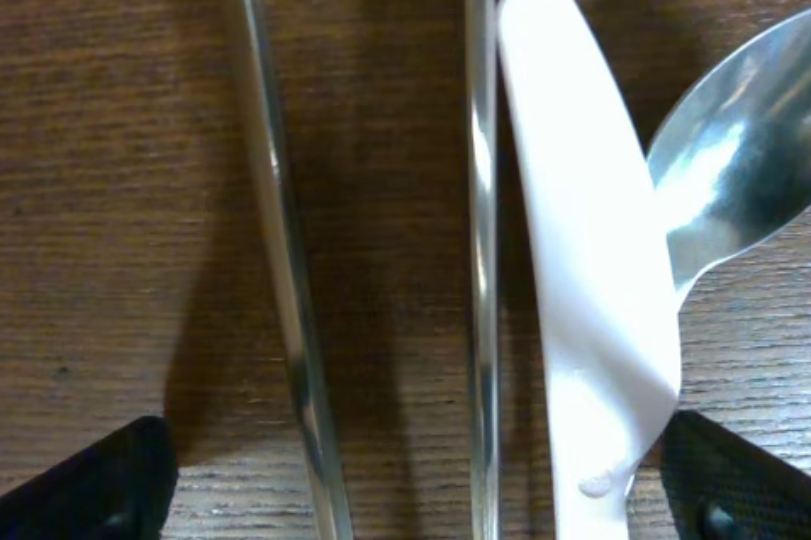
How far is it, along the gripper's heading, from the fingertips to the spoon @ (762, 131)? Roughly is fine. Tell me briefly.
Around 8 millimeters to go.
Figure out the three-component gripper-frame offset to the white plastic utensil @ (608, 315). Roughly is fine. Tell me briefly.
Shift 30 millimeters to the right, 26 millimeters up and 2 millimeters forward.
Gripper pointing at the spoon @ (762, 131) with under 33 millimeters of offset from its axis? Answer yes or no.
No
